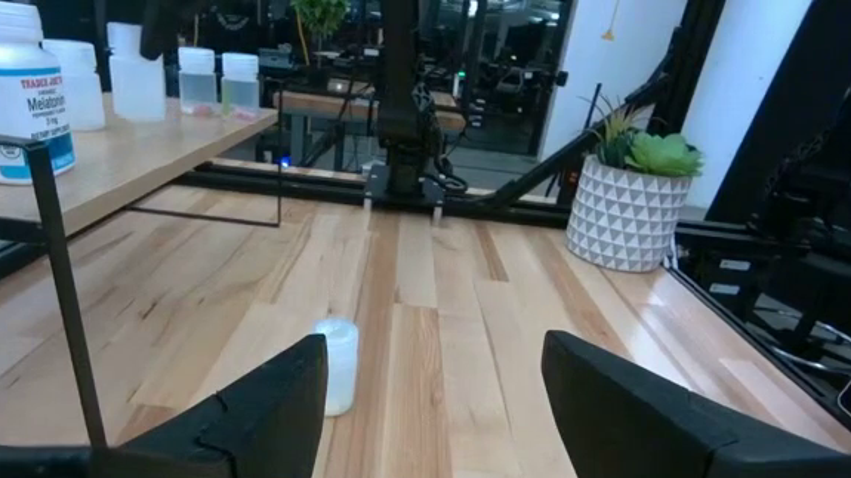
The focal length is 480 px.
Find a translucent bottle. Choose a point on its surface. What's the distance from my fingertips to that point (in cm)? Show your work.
Where the fingertips would meet: pixel (435, 355), depth ~ 11.0 cm
Translucent bottle: pixel (197, 58), depth ~ 42.5 cm
Ahead = object depth - fingertip depth = 42.5 - 11.0 = 31.5 cm
Right of the fingertips ~ -18.3 cm
Down from the fingertips ~ -20.9 cm
Straight-line distance = sqrt(ahead**2 + right**2 + down**2) = sqrt(31.5**2 + (-18.3)**2 + (-20.9)**2) = 42.0 cm
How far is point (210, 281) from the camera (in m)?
0.475
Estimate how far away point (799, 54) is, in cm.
228.7
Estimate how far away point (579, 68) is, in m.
3.931
